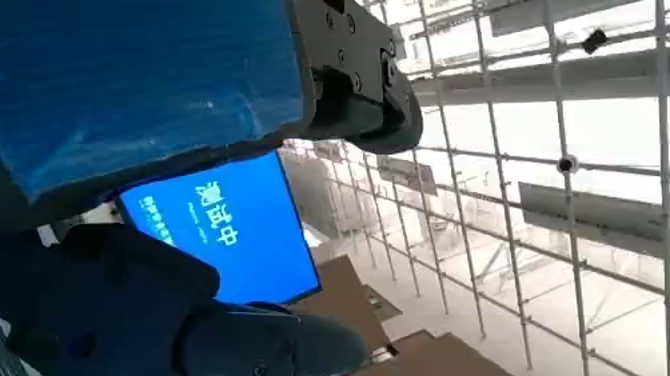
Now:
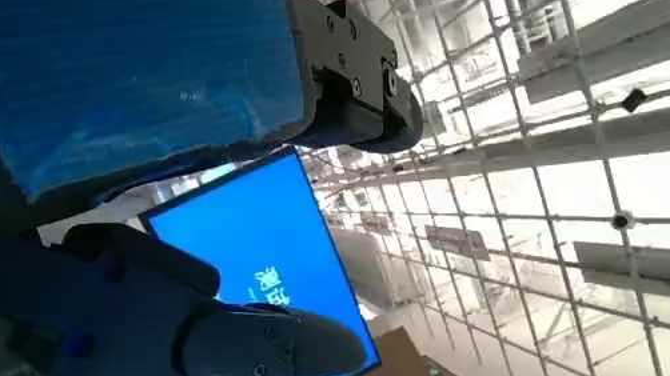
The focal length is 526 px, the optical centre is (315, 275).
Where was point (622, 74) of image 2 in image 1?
[587, 12]
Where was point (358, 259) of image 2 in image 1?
[306, 183]
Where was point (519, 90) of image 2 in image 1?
[484, 20]
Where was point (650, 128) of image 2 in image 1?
[606, 73]
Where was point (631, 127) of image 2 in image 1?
[588, 70]
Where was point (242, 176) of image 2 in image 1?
hidden
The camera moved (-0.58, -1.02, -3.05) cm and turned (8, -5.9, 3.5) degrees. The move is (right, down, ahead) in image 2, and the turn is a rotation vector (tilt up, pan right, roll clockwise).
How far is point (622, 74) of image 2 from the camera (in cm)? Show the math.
Same point in image 1: (587, 12)
Lens distortion: small
Corrected for the turn = (587, 12) rotated by (-8, 5.9, -3.5) degrees = (625, 69)
Parallax in y = 69 − 74 = -5 px, too small to triangulate
Estimated depth ≈ 275.5 cm
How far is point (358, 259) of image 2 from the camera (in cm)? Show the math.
Same point in image 1: (306, 183)
Lens distortion: small
Corrected for the turn = (306, 183) rotated by (-8, 5.9, -3.5) degrees = (357, 256)
Parallax in y = 256 − 259 = -3 px, too small to triangulate
Estimated depth ≈ 615.0 cm
